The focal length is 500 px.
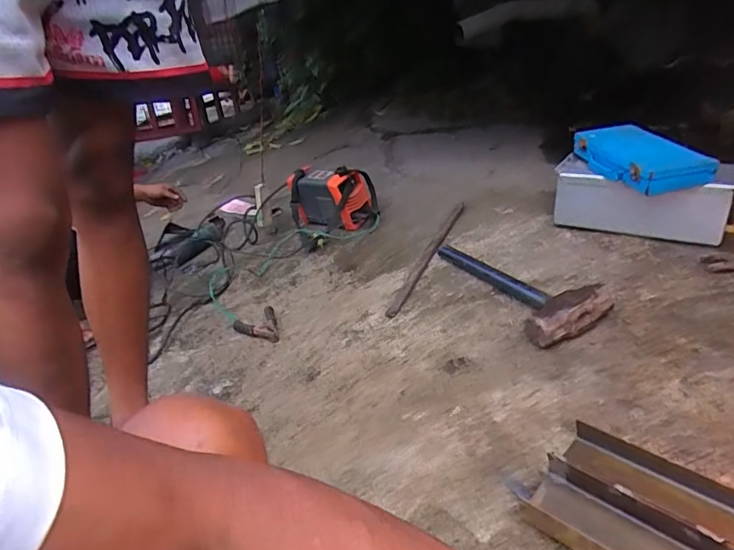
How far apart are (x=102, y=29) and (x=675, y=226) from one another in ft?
3.456

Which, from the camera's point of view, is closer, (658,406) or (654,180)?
(658,406)

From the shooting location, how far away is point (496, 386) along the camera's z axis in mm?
805

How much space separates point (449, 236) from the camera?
1.237 m

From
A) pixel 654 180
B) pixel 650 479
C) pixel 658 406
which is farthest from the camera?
pixel 654 180

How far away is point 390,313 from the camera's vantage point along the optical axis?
41.42 inches

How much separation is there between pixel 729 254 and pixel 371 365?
71.9 centimetres

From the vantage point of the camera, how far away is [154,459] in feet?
0.764

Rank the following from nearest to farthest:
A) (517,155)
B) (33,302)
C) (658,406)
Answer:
(33,302) → (658,406) → (517,155)

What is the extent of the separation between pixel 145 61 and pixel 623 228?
97.5 centimetres

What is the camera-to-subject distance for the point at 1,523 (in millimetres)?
179

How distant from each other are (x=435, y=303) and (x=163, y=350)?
618mm

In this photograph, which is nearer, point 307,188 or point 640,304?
point 640,304

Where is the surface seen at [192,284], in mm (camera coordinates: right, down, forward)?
(-487, 27, 1408)

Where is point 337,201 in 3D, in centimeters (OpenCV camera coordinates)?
(-8.3, -20.5, 139.7)

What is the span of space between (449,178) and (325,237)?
0.422 metres

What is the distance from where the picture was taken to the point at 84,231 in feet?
2.240

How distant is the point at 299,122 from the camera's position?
8.916 feet

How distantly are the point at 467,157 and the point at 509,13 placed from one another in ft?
1.394

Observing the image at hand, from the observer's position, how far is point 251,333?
3.615 ft

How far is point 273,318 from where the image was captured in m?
1.108

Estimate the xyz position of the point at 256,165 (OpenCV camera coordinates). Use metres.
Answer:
(-0.496, -0.493, 2.266)

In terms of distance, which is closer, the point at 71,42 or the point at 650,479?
the point at 71,42
